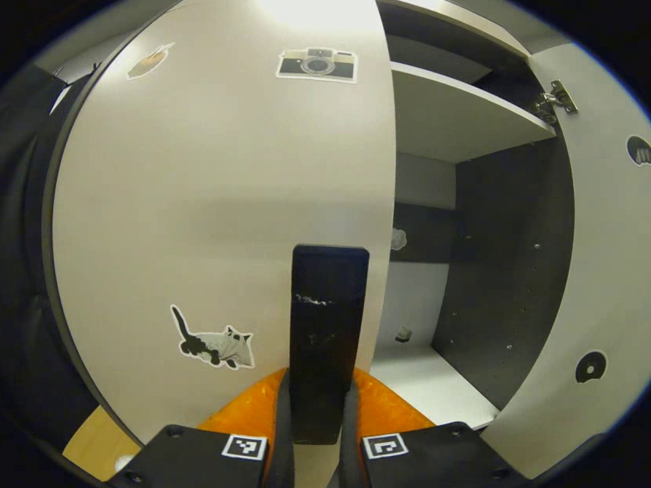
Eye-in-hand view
Q1. Out of pixel (246,148) and pixel (381,358), which is closer in? Format: JSON
A1. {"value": "pixel (246,148)"}

Q2. Depth estimate for pixel (103,241), please. In cm, please. Format: JSON
A2. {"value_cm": 11.8}

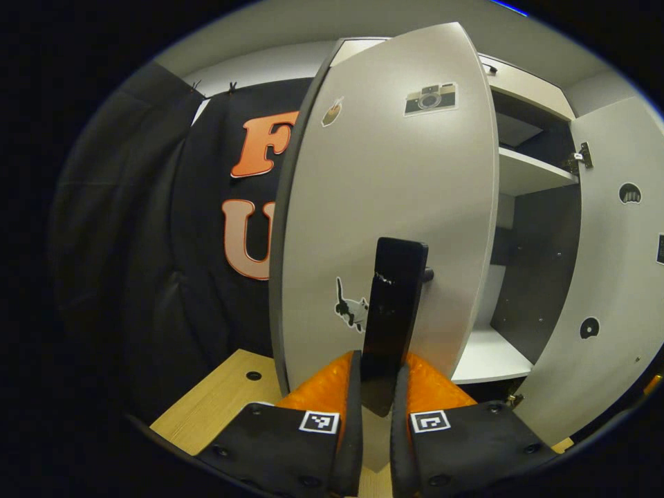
Q3. Depth estimate for pixel (236,219), please. In cm, please. Format: JSON
A3. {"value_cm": 56.7}

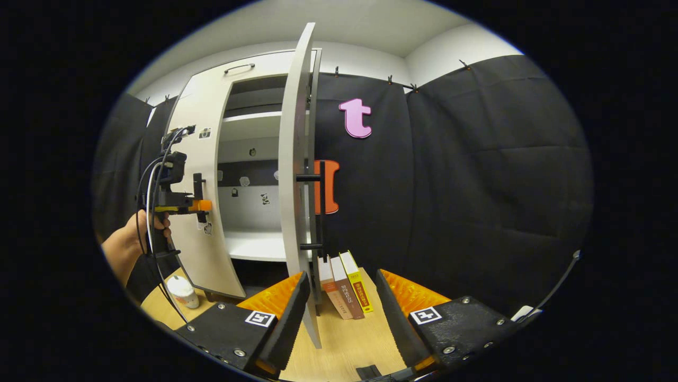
Q4. Depth estimate for pixel (404,244), please. In cm, please. Format: JSON
A4. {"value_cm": 95.3}

